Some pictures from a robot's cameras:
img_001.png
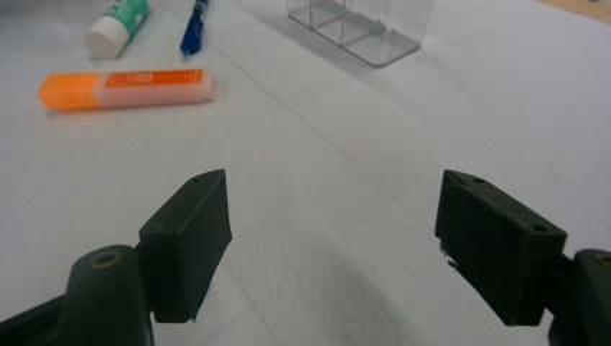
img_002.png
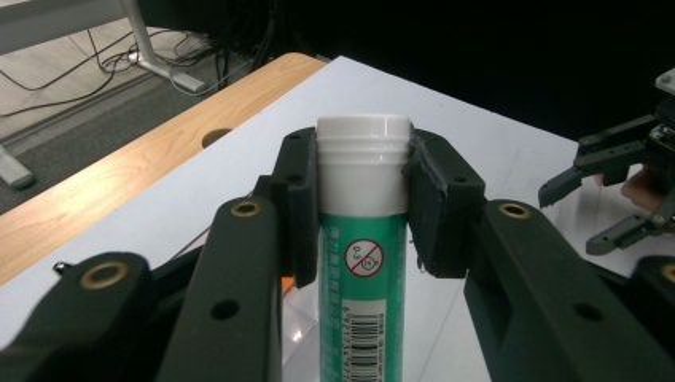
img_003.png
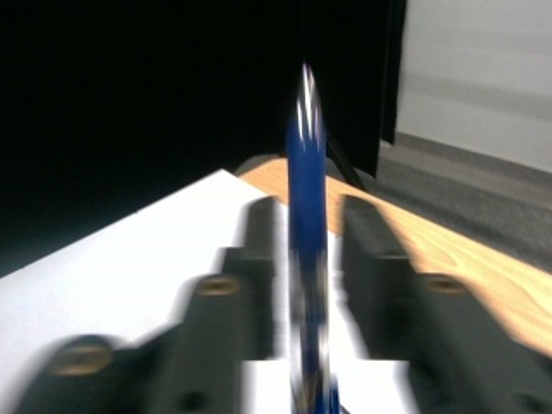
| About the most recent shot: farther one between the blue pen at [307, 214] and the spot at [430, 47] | the spot at [430, 47] |
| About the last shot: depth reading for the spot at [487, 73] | 55.7 inches |
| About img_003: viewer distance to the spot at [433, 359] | 2.5 inches |
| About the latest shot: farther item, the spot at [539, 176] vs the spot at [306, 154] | the spot at [539, 176] |
